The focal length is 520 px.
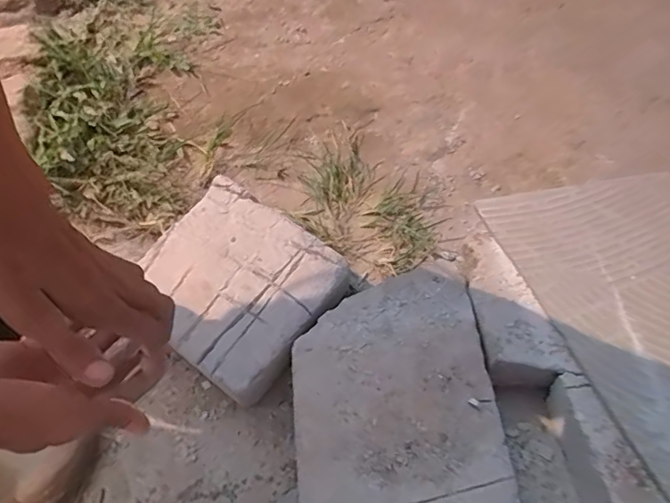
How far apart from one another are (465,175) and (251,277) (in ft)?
1.048

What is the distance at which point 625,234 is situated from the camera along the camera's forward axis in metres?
0.565

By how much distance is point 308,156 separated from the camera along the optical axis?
2.408 feet

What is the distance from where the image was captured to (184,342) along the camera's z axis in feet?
1.842

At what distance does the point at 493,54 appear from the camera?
788mm

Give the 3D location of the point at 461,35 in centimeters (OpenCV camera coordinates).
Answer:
(21.3, -36.3, 87.7)

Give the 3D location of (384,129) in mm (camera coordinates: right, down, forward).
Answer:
(74, -183, 785)

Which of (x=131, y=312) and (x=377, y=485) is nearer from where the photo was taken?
(x=131, y=312)

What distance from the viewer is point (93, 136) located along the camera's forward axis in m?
0.734

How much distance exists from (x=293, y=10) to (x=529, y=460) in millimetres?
807

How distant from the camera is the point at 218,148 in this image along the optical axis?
2.486 feet

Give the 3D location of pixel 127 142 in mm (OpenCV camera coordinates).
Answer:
(-295, -156, 745)

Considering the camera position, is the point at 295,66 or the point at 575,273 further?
the point at 295,66

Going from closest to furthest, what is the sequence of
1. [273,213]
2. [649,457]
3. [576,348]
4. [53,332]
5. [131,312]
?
[53,332], [131,312], [649,457], [576,348], [273,213]

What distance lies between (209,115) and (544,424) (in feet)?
2.024

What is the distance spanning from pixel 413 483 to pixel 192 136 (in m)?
0.560

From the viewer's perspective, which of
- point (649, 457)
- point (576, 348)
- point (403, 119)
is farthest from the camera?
point (403, 119)

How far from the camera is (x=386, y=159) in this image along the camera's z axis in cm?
75.2

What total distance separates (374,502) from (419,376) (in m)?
0.124

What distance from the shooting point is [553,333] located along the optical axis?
1.707 feet

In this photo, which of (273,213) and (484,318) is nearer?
(484,318)

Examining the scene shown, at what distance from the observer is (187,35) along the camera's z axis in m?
0.885

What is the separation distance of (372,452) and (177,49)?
2.250ft
